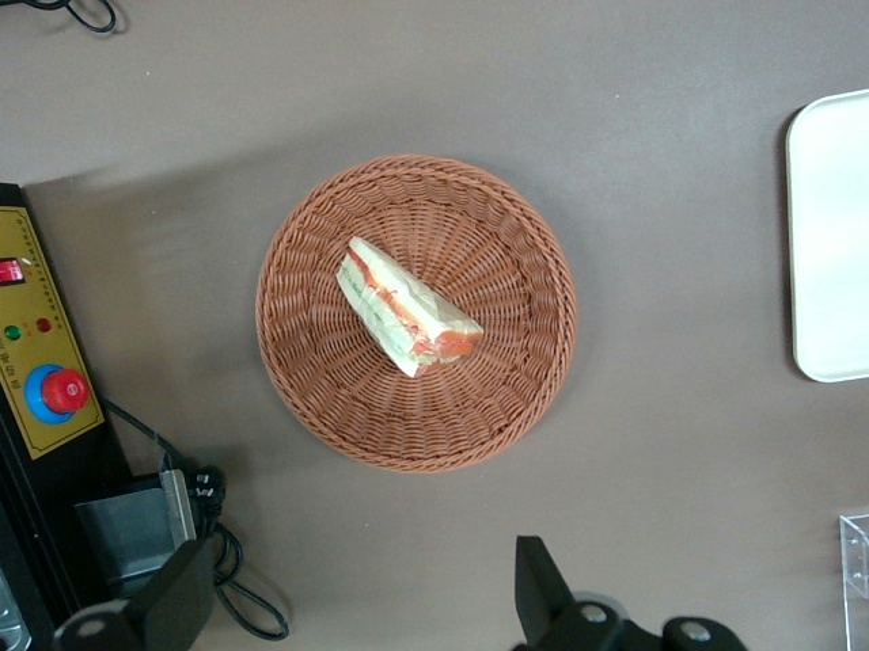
[request] Tell me how wide the round reddish-brown wicker basket is.
Options: 19.8 inches | 11.4 inches
[reply] 11.4 inches
[request] Quick one: depth of the round reddish-brown wicker basket?
Options: 19.5 inches | 6.0 inches | 10.8 inches | 3.3 inches
[reply] 19.5 inches
